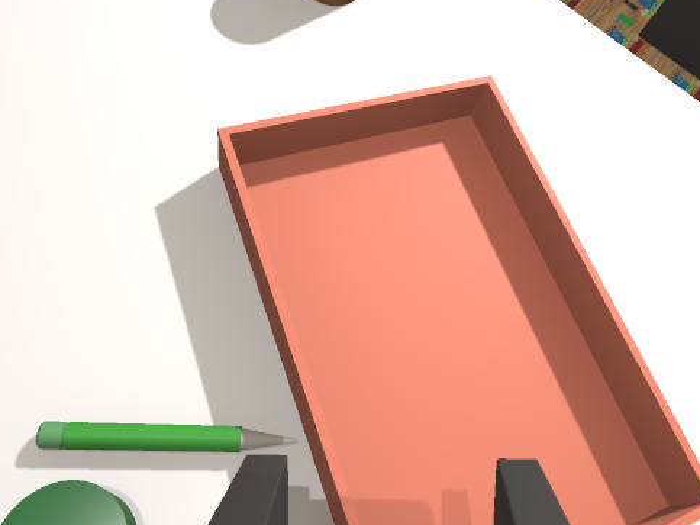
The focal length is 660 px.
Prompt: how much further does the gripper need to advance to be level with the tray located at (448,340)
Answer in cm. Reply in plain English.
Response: To be level with the tray located at (448,340), the gripper must still advance 13.9 centimetres.

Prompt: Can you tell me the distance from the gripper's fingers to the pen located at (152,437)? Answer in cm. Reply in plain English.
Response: Measured at the fingertips, my distance to the pen located at (152,437) is 12.7 centimetres.

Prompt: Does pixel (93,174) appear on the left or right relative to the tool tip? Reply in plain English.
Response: Measured against the claw, pixel (93,174) lies left.

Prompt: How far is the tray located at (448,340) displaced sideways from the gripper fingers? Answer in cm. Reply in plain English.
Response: The side-to-side move that centers the gripper on the tray located at (448,340) is 2.2 centimetres to the right.

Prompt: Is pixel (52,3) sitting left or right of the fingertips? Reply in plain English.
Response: In this image, pixel (52,3) sits on the gripper's left.

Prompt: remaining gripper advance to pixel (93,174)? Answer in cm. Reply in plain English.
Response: The remaining forward travel before the fingers are even with pixel (93,174) is 15.4 centimetres.

